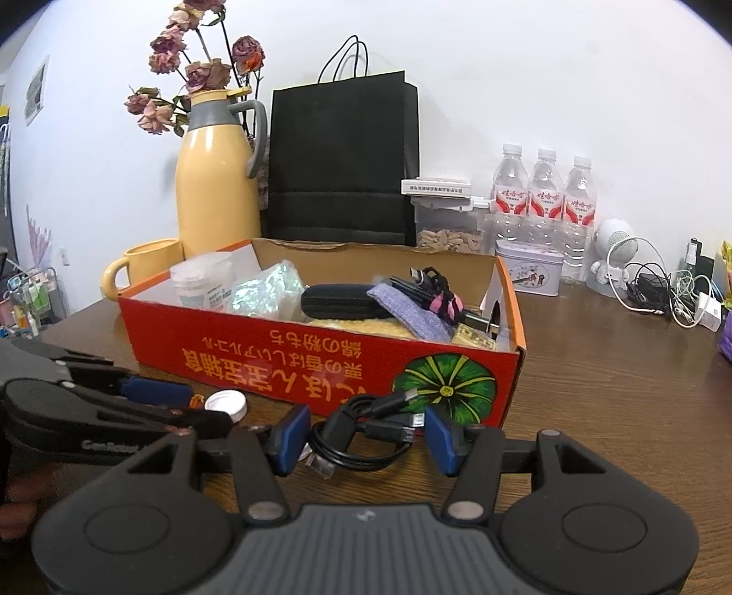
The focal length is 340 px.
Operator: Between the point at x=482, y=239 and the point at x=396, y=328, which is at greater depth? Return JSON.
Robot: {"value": "point at x=482, y=239"}
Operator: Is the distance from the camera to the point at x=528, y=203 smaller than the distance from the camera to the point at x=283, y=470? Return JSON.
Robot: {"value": false}
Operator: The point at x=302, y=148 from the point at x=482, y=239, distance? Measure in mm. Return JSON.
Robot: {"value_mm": 331}
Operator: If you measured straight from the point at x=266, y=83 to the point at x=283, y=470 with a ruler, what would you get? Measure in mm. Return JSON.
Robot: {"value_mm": 762}
